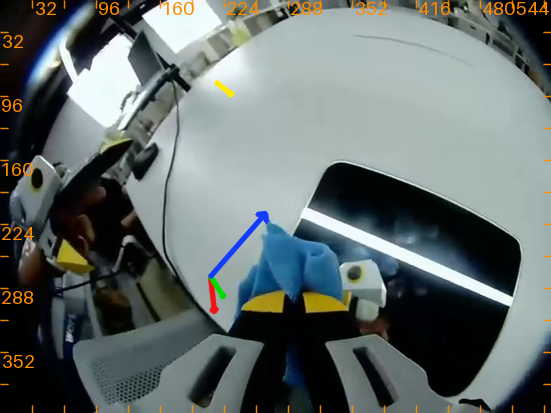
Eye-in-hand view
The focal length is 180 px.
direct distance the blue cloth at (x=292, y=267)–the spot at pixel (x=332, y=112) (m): 0.172
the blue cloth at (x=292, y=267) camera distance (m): 0.110
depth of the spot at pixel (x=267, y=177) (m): 0.183
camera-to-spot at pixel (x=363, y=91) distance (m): 0.178
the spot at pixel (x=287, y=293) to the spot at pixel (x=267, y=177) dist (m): 0.119
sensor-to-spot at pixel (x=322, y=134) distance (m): 0.176
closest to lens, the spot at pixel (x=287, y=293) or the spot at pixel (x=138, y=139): spot at pixel (x=287, y=293)
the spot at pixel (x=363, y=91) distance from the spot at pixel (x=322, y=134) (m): 0.094
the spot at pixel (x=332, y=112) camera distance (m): 0.182
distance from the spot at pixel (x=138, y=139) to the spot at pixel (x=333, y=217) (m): 2.159
